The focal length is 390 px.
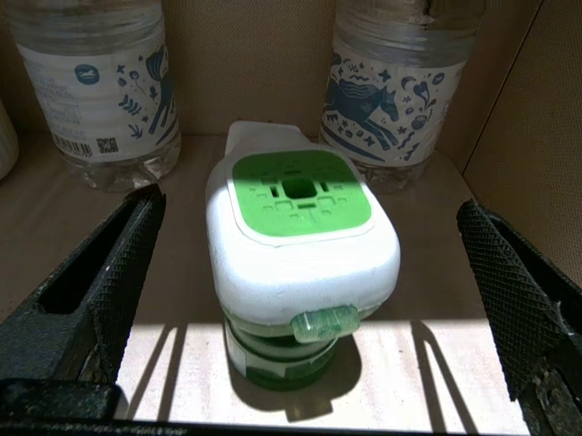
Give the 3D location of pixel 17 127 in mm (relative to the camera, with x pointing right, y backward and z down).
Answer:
(-191, -267, -63)

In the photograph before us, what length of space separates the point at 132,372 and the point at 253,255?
94 mm

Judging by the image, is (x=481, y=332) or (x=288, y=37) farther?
(x=288, y=37)

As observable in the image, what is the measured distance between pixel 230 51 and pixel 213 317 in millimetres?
162

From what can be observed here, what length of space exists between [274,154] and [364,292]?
5.3 centimetres

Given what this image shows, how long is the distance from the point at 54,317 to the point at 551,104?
0.21 metres

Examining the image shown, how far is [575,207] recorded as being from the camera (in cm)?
17.2

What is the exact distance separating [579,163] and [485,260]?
0.349 ft

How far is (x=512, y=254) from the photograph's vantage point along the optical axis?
93 millimetres

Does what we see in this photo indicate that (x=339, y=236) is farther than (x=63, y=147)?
No

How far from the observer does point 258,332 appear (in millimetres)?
109

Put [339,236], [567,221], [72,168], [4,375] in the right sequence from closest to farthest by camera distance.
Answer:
[4,375]
[339,236]
[567,221]
[72,168]

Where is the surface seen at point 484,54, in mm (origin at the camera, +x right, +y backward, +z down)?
(110, -226, -93)

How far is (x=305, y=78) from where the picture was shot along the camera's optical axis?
0.25 meters

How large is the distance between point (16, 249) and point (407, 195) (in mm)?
220

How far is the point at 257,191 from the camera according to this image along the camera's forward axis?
0.12 metres

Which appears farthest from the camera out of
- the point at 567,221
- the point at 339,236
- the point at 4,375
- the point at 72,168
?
the point at 72,168

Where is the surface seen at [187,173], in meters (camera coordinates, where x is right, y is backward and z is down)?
(-0.067, -0.250, -0.029)

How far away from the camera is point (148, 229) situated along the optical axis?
4.20 inches

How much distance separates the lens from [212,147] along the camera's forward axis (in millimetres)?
273

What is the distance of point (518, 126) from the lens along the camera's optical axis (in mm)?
208

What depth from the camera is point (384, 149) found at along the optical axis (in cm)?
21.8

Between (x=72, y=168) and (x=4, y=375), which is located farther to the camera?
(x=72, y=168)
